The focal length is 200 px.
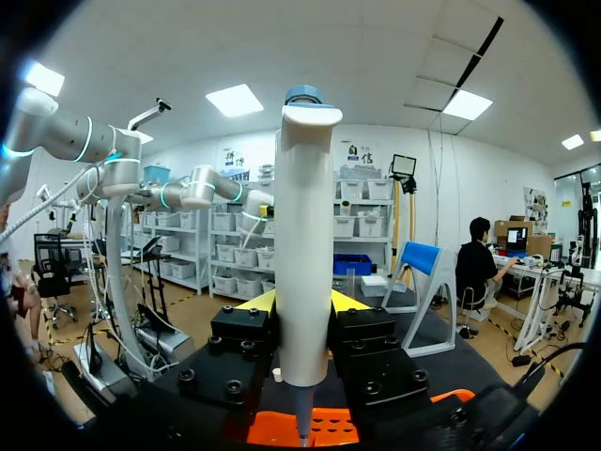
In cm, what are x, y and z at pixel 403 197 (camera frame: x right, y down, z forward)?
(137.5, -30.1, 251.0)

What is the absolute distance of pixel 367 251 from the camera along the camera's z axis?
8.597 feet

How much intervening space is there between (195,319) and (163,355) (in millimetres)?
1092

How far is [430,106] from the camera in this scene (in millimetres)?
1893

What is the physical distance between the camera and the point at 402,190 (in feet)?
8.17

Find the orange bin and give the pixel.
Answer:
(268, 431)

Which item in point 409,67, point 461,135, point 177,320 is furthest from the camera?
point 461,135

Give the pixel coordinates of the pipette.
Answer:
(305, 255)

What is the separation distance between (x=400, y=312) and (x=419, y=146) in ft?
9.18

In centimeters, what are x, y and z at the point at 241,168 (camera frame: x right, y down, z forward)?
(-101.2, -82.0, 302.6)

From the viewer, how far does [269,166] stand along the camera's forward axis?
93.04 inches

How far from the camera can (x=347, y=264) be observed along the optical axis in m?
2.06

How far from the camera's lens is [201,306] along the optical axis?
2088 mm

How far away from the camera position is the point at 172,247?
9.240ft

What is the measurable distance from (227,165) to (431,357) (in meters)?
3.43

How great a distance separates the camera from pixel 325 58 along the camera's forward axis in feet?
4.66

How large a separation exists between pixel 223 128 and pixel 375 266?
3.12 m

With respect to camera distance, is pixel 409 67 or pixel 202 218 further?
pixel 202 218

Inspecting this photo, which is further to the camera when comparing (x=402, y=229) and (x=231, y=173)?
(x=231, y=173)
